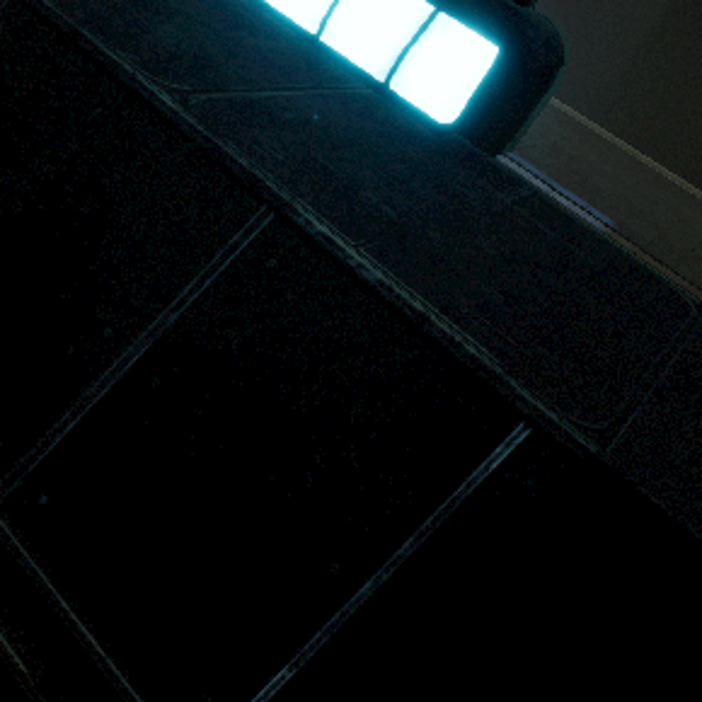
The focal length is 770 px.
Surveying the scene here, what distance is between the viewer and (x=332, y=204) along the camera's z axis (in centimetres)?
174

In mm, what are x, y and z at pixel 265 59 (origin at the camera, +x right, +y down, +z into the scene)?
(-273, -877, 2301)

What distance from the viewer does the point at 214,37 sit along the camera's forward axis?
2.23m

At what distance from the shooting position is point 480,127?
2.44m

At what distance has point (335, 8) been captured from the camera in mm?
2487

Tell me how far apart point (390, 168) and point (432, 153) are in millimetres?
312

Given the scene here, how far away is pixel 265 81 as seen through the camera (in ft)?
7.05

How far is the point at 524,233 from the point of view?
7.24 feet

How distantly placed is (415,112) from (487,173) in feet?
0.98

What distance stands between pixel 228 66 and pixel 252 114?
287 millimetres

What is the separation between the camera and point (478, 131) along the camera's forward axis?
2.45 m

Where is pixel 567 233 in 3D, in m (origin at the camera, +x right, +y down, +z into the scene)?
(0.59, -0.34, 2.39)

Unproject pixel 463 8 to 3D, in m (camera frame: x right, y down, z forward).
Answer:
(0.30, -1.01, 2.37)

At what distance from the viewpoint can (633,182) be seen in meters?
12.9

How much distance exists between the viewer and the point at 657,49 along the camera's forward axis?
46.0ft
